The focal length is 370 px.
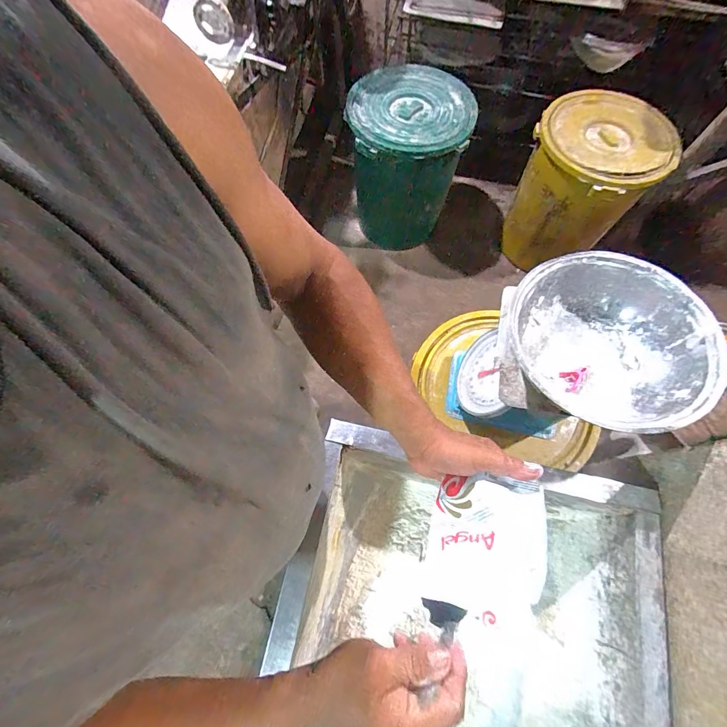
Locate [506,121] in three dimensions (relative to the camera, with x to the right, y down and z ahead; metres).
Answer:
(0.663, -1.120, 1.714)

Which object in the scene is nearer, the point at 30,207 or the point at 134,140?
the point at 30,207

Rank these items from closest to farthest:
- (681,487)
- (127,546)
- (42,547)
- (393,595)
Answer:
1. (42,547)
2. (127,546)
3. (681,487)
4. (393,595)

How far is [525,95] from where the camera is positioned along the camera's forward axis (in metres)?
1.617

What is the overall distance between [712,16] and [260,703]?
1.931 m

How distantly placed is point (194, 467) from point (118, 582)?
67mm

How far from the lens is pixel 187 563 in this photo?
0.241 metres

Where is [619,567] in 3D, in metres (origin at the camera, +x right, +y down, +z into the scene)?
(0.407, 0.324, 0.589)

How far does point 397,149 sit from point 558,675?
4.626ft

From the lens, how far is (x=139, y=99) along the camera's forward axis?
0.165 metres

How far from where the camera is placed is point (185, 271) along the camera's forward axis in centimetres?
19.2

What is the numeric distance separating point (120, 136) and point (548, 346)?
0.670 m

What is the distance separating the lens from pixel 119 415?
0.177m

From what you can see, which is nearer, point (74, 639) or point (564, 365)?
point (74, 639)

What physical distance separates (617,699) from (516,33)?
1.962 m

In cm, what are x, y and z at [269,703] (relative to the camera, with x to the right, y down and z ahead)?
(-7.2, 26.0, 28.3)

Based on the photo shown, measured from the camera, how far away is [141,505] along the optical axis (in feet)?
0.670

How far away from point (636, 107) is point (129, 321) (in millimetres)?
1761

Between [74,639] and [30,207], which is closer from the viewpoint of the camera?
[30,207]

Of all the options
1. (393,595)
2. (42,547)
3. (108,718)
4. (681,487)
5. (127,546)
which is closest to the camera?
(42,547)

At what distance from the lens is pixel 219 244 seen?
8.42 inches

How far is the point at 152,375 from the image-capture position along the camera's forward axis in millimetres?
185

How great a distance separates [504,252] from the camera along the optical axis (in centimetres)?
176.0
